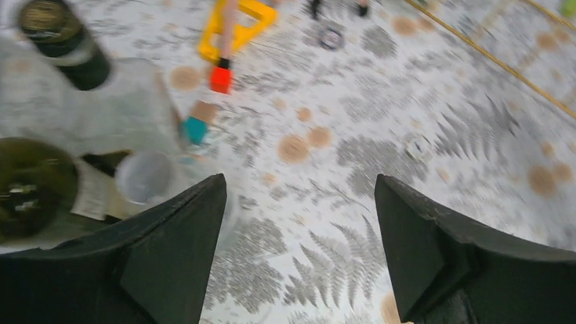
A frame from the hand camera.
fingertip advance needed to reach the wine bottle @ (38, 190): 28 millimetres.
the wine bottle @ (38, 190) horizontal side vs hand: Left.
